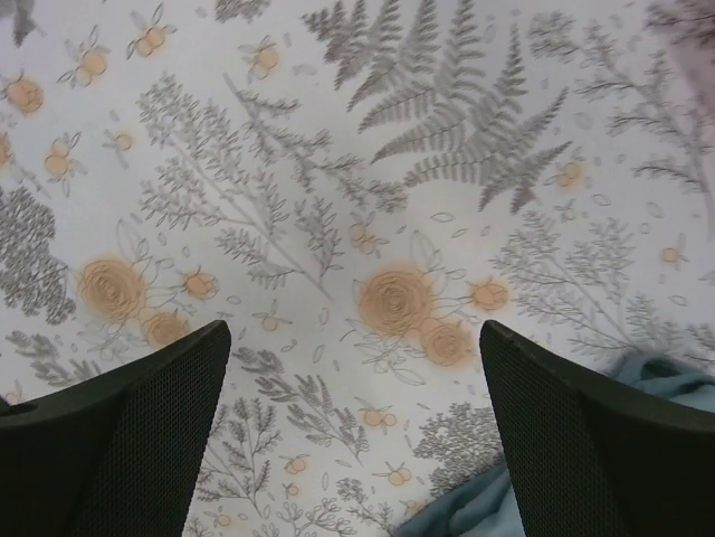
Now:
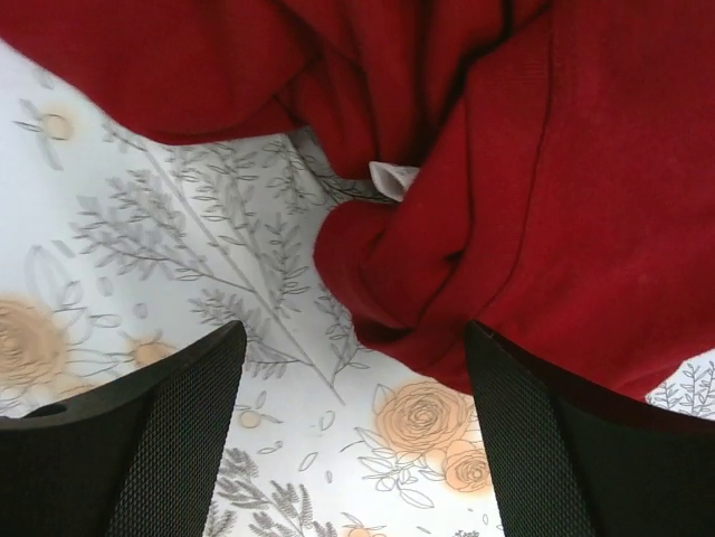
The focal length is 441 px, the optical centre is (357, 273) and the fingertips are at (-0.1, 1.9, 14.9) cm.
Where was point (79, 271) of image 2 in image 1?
[146, 231]
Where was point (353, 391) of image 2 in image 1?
[336, 288]
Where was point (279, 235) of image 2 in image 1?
[262, 182]
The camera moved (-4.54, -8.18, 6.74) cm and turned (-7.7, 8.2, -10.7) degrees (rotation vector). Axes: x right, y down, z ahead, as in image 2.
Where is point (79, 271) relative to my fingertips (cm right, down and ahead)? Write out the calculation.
In image 1: (146, 231)
Lens distortion: small
With the camera's turn undone = (146, 231) rotated by (7.7, -8.2, 10.7) degrees = (74, 114)
Shift in y = 114 - 271 = -157 px
Pixels from centre = 114 - 273 = -159 px
Depth = (focal length · move down - pixels from centre · move ahead) / shift = (441 · (-8.18) - (-159) · 6.74) / (-157) = (-3607.38 - (-1071.66)) / (-157) = -2535.72 / (-157) = 16.2 cm
Right of the camera ≈ -10.4 cm
Down from the camera ≈ -0.1 cm
From the fingertips = (right, down, depth) - fingertips = (-10.4, -0.1, 16.2) - (-0.1, 1.9, 14.9) = (-10.3, -2.0, 1.3) cm
Would the fingertips close on that exact spot? no
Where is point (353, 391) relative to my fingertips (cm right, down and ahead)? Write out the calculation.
In image 1: (336, 288)
Lens distortion: small
With the camera's turn undone = (336, 288) rotated by (7.7, -8.2, 10.7) degrees = (275, 218)
Shift in y = 218 - 391 = -173 px
Pixels from centre = 218 - 273 = -55 px
Depth = (focal length · move down - pixels from centre · move ahead) / shift = (441 · (-8.18) - (-55) · 6.74) / (-173) = (-3607.38 - (-370.7)) / (-173) = -3236.68 / (-173) = 18.7 cm
Right of the camera = (x - centre x) · depth / focal length = (353 - 357) · 18.7 / 441 = -0.2 cm
Down from the camera = (y - centre y) · depth / focal length = (391 - 273) · 18.7 / 441 = 5.0 cm
From the fingertips = (right, down, depth) - fingertips = (-0.2, 5.0, 18.7) - (-0.1, 1.9, 14.9) = (-0.1, 3.1, 3.8) cm
Would the fingertips close on that exact spot? no
